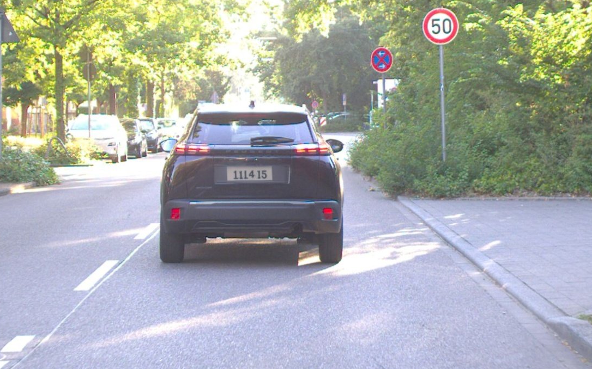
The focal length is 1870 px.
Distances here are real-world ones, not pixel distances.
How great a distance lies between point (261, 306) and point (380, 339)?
2213 mm

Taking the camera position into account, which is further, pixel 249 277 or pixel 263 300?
pixel 249 277

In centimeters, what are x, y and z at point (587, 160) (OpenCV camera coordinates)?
(445, -37, 2850)

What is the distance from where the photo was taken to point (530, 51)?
1283 inches

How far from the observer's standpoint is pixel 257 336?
12558mm

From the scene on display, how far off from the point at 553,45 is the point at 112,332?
19361 millimetres

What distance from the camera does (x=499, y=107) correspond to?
3455cm

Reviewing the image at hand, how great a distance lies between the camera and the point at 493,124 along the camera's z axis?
31975 millimetres

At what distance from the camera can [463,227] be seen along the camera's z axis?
22.5 meters

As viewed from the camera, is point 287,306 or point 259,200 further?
point 259,200

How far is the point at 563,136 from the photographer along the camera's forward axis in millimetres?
29910

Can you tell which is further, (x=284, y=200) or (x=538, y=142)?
(x=538, y=142)

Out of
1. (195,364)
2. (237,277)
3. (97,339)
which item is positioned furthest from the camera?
(237,277)

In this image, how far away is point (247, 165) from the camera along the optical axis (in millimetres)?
17088

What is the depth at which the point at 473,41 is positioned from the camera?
124ft

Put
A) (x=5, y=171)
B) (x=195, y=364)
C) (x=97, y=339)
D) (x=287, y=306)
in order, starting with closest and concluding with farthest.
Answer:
(x=195, y=364) → (x=97, y=339) → (x=287, y=306) → (x=5, y=171)

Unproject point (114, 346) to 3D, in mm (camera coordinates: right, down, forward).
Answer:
(-1175, 1042, 12145)

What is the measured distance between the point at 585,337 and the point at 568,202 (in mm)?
14387

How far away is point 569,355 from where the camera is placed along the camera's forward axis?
38.2 feet

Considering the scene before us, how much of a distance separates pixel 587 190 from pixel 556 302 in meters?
14.1

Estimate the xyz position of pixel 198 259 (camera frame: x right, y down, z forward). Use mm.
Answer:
(-916, 699, 17537)

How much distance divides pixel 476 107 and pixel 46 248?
14026 millimetres

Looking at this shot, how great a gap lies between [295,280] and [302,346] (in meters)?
4.30
